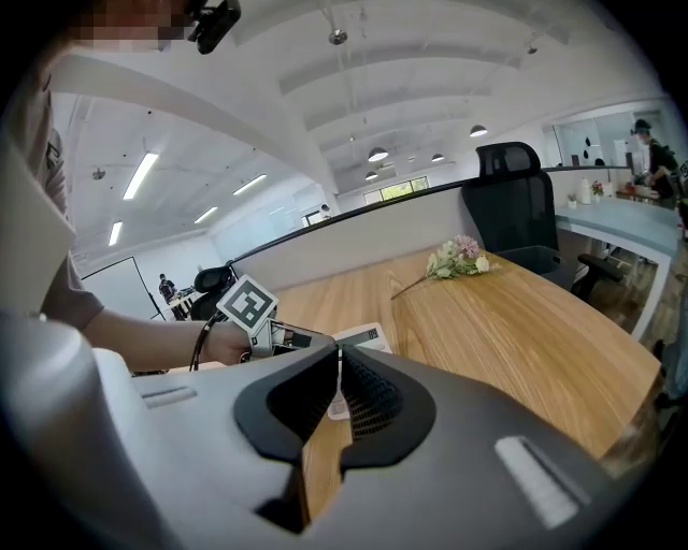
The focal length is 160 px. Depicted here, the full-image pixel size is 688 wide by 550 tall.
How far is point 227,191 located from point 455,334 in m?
7.123

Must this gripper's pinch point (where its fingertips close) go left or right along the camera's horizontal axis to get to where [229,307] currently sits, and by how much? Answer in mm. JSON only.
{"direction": "left", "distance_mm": 156}

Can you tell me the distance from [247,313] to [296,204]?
5.510 m

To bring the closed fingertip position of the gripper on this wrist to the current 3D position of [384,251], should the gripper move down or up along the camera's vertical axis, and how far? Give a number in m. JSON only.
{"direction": "up", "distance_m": 0.140}

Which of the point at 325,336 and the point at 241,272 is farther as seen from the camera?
the point at 241,272

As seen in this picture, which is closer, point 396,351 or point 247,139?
point 396,351

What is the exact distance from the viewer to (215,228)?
5.427 meters

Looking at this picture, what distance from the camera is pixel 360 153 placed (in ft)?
16.934

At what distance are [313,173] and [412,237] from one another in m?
3.692

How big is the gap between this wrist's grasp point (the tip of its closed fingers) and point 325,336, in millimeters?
179

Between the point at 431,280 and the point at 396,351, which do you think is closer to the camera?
the point at 396,351

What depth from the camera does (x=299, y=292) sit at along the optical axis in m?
0.734

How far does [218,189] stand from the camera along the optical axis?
4.635m

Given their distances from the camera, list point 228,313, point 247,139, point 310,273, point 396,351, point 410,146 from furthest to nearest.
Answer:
1. point 410,146
2. point 247,139
3. point 310,273
4. point 396,351
5. point 228,313

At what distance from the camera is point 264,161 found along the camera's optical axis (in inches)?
170.04

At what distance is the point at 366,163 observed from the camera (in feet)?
18.162

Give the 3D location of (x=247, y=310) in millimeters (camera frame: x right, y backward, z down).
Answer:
(-137, -211, 59)

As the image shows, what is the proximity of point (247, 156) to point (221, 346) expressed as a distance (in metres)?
5.590

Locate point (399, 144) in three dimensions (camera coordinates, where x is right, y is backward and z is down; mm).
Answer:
(2153, -5089, -4816)

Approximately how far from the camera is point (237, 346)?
0.688 ft

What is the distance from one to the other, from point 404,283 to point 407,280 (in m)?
0.017

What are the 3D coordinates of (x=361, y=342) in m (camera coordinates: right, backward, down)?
(0.034, -0.279, 0.131)

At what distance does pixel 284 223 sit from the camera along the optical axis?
207.53 inches

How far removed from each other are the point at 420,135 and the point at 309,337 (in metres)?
7.525

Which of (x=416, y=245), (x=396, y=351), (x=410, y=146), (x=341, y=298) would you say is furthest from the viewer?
(x=410, y=146)

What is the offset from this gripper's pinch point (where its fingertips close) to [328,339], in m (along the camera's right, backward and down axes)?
(-0.018, -0.162, 0.068)

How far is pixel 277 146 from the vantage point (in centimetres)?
174.4
